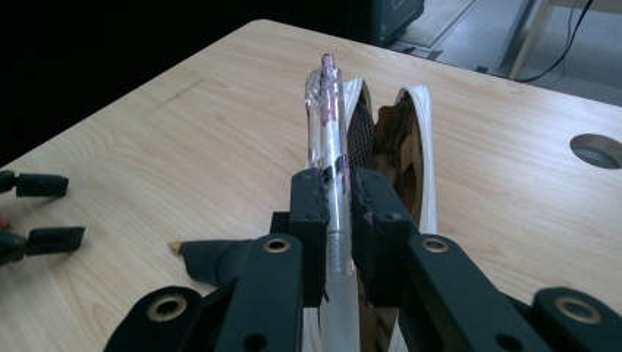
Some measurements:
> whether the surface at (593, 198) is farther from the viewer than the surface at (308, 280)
yep
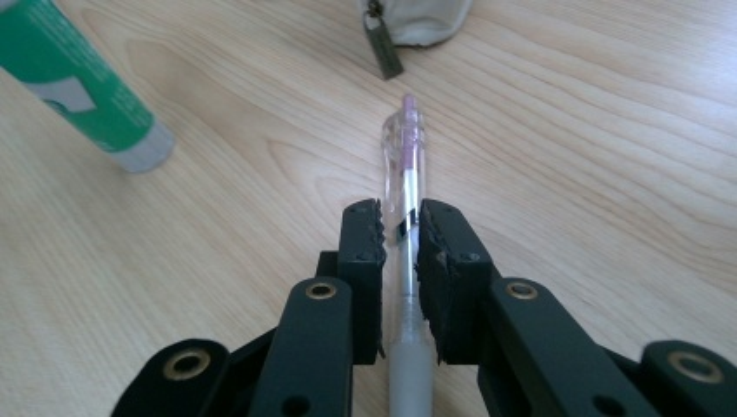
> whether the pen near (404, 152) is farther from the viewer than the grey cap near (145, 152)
nope
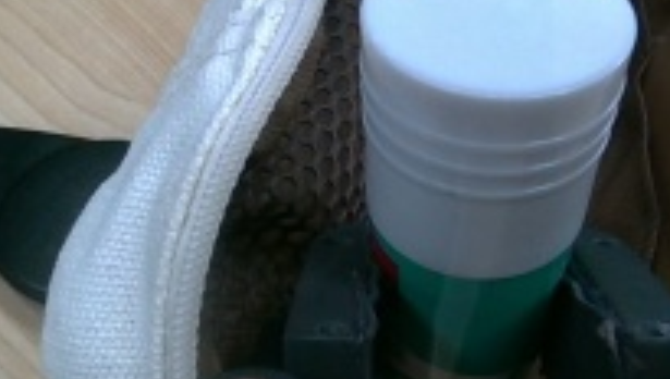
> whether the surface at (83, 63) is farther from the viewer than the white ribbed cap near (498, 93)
yep
